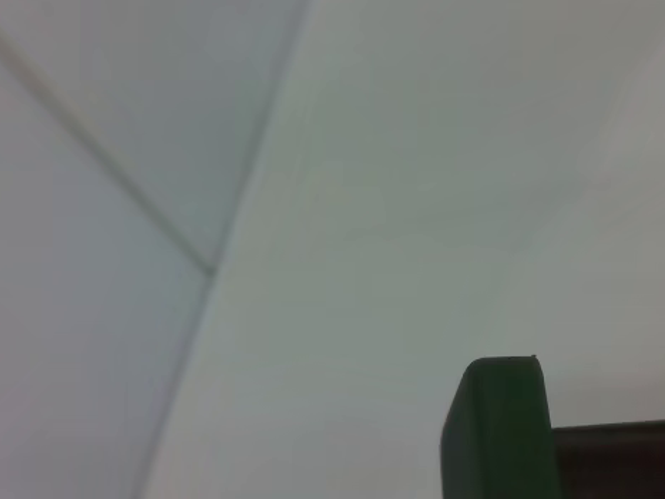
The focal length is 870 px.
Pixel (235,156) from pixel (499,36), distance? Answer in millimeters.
Around 186 millimeters, point to point.
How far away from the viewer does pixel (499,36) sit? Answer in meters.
Pixel (499,36) sits about 0.559 meters away.
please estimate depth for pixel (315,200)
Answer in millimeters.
Around 560 millimeters.
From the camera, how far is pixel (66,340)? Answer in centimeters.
Roughly 42.1 centimeters.
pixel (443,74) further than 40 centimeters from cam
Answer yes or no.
yes
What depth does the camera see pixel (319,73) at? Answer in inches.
The depth is 25.3 inches.
